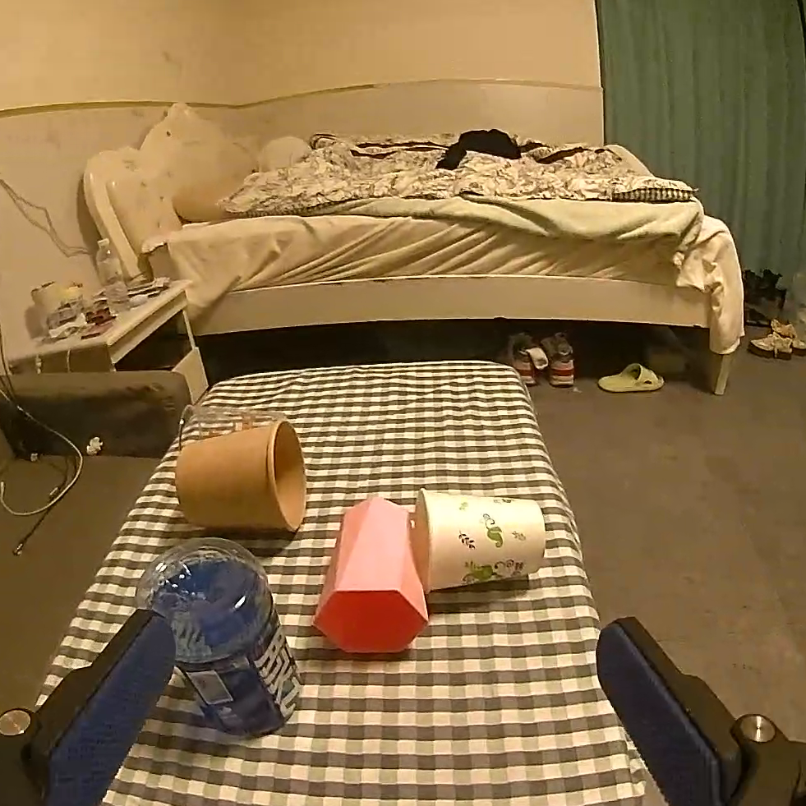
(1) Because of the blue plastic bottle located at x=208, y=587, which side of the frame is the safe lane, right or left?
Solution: right
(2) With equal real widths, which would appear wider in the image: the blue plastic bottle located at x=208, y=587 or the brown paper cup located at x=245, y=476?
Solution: the blue plastic bottle
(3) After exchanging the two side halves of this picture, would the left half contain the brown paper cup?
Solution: no
